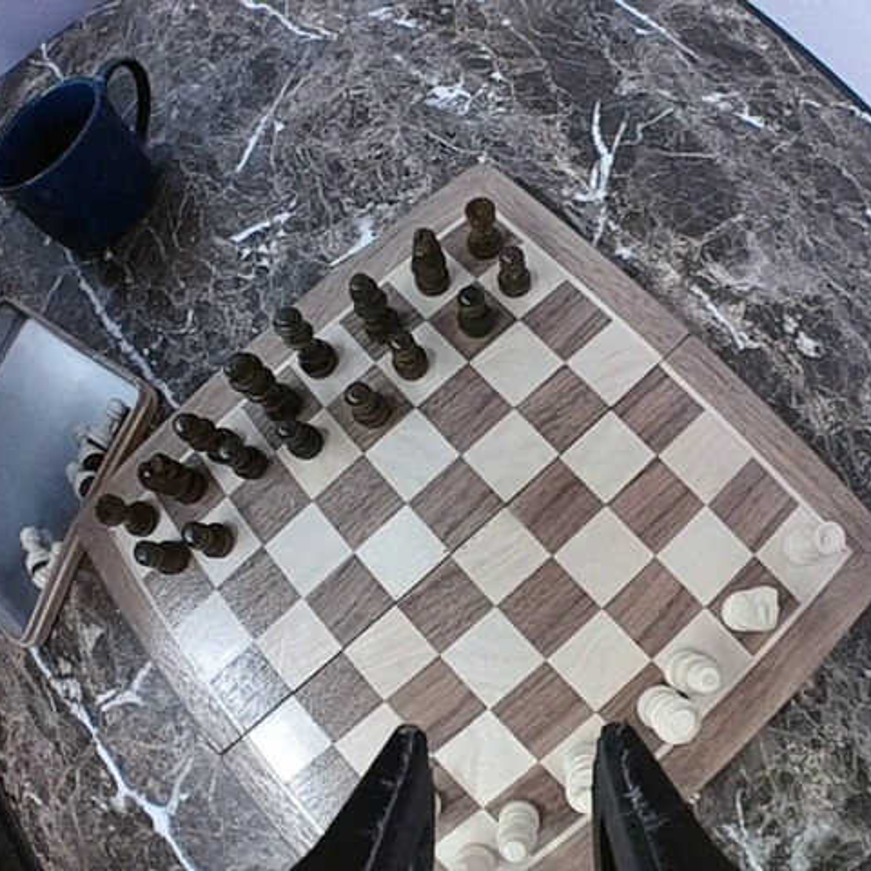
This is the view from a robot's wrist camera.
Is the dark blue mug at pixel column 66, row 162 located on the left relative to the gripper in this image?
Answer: Yes
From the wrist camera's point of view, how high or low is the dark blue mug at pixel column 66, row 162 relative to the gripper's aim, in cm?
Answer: Nudge it 11 centimetres up.
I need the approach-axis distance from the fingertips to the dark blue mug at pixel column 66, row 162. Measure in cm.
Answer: Around 24 centimetres to go.
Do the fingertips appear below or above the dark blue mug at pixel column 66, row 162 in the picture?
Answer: The fingertips appear below the dark blue mug at pixel column 66, row 162 in the picture.
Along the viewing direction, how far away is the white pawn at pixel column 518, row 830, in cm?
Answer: Approximately 20 centimetres.
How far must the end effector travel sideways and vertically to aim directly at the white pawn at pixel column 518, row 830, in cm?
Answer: You'd go 0 centimetres right and 14 centimetres down.
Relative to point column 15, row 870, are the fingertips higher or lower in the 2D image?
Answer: In the 2D image, the fingertips appear higher than point column 15, row 870.
